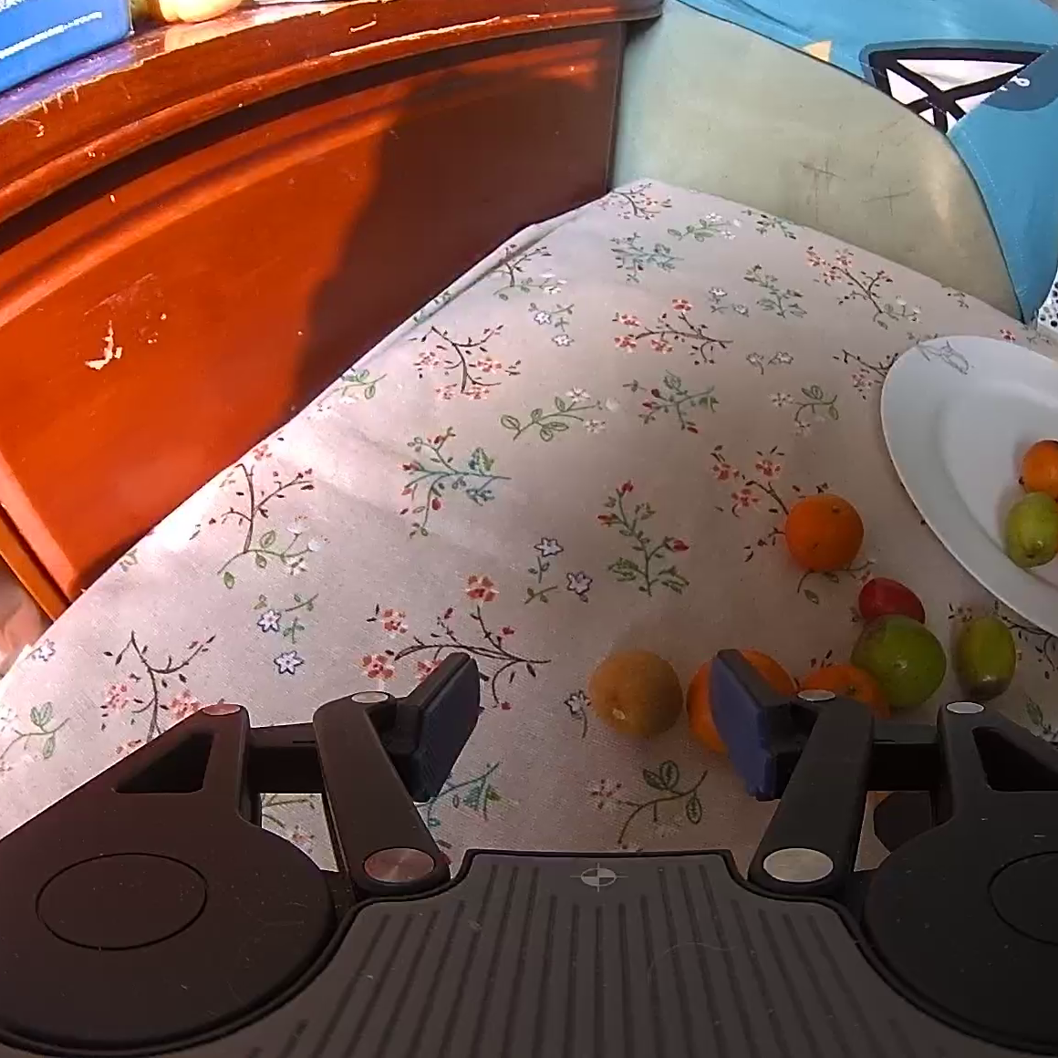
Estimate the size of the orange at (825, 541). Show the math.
Actual size ≈ 3.0 cm
Edges: (816, 494), (832, 571)
Size in the image = √((832 - 816)² + (571 - 494)²) = 79 px
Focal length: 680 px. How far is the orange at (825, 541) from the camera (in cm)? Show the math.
Distance = focal length · actual size / size in the image = 680 · 3.0 / 79 = 25.8 cm
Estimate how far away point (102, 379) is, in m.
0.20
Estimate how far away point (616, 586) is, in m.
0.24
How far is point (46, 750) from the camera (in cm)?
16.6
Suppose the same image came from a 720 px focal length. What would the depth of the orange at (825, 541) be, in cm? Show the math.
Distance = focal length · actual size / size in the image = 720 · 3.0 / 79 = 27.3 cm
